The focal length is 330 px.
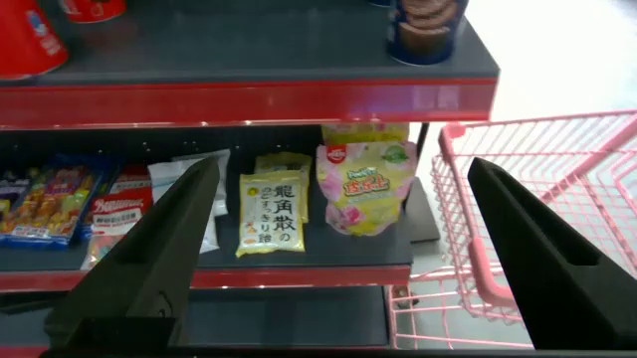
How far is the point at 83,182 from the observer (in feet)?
2.384

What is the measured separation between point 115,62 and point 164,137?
1.608ft

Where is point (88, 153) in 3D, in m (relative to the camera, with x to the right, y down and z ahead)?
(-0.557, -0.066, 0.792)

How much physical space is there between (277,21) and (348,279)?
1.574 feet

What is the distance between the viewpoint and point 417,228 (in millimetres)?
1289

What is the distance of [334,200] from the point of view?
0.606 meters

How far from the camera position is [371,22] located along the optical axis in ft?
1.160

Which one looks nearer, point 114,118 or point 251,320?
point 114,118

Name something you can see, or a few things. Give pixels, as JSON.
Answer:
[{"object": "pink cart", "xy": [542, 170]}]

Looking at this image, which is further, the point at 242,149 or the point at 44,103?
the point at 242,149

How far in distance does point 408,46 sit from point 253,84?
0.141m

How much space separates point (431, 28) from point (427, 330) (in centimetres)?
104.8

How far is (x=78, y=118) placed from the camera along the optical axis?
30.3 cm

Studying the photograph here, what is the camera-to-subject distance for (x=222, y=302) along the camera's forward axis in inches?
39.86

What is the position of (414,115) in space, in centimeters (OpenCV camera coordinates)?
(9.1, -6.0, 30.2)

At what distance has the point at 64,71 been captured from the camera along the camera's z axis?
30.3cm

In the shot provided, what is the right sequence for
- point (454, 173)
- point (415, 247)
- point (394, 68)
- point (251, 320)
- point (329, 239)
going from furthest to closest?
point (415, 247), point (251, 320), point (329, 239), point (454, 173), point (394, 68)

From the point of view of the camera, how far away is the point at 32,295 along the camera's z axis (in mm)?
1012
